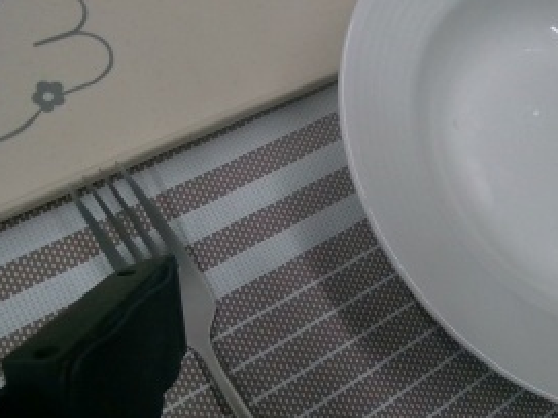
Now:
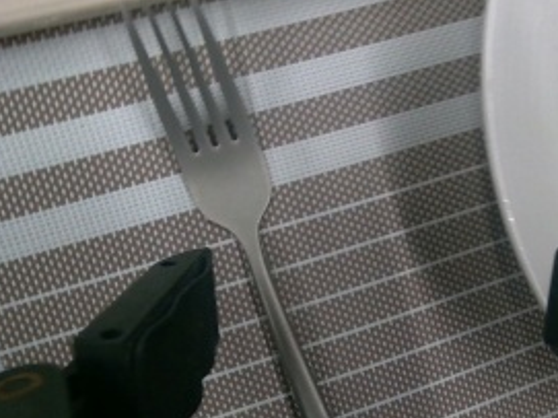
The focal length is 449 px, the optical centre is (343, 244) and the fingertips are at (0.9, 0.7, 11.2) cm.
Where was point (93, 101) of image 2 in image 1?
[54, 266]
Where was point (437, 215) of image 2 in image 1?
[360, 289]
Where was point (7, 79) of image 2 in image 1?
out of view
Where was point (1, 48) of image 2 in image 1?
out of view
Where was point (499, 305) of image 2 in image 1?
[435, 352]
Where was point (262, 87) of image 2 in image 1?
[192, 223]
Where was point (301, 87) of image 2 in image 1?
[224, 216]
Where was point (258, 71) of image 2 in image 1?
[187, 212]
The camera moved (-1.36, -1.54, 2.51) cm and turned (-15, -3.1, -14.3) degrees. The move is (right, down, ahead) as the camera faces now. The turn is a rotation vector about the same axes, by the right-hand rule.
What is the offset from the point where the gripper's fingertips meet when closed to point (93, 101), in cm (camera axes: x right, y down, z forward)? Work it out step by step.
In image 1: (54, 266)
Lens distortion: small
Without the rotation = (54, 266) rotated by (15, 3.1, 14.3) degrees = (94, 79)
Shift in y = 79 - 101 = -22 px
Pixels from centre = 79 - 244 = -165 px
Depth = (focal length * move down - pixels from centre * move ahead) / shift = (449 * (-1.54) - (-165) * 2.51) / (-22) = (-691.46 - (-414.15)) / (-22) = -277.31 / (-22) = 12.6 cm
Right of the camera = (x - centre x) * depth / focal length = (93 - 343) * 12.6 / 449 = -7.0 cm
Down from the camera = (y - centre y) * depth / focal length = (101 - 244) * 12.6 / 449 = -4.0 cm
From the fingertips = (right, down, depth) - fingertips = (-7.0, -4.0, 12.6) - (0.9, 0.7, 11.2) = (-7.9, -4.7, 1.4) cm
Between the fingers? no
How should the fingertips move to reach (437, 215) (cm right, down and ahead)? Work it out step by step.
In image 1: (360, 289)
Lens distortion: small
Without the rotation = (360, 289) rotated by (15, 3.1, 14.3) degrees = (387, 178)
Shift in x = 387 - 437 = -50 px
Pixels from centre = 387 - 343 = 44 px
Depth = (focal length * move right - pixels from centre * move ahead) / shift = (449 * (-1.36) - 44 * 2.51) / (-50) = (-610.64 - 110.44) / (-50) = -721.08 / (-50) = 14.4 cm
Right of the camera = (x - centre x) * depth / focal length = (437 - 343) * 14.4 / 449 = 3.0 cm
Down from the camera = (y - centre y) * depth / focal length = (215 - 244) * 14.4 / 449 = -0.9 cm
From the fingertips = (right, down, depth) - fingertips = (3.0, -0.9, 14.4) - (0.9, 0.7, 11.2) = (2.1, -1.6, 3.2) cm
Between the fingers? no
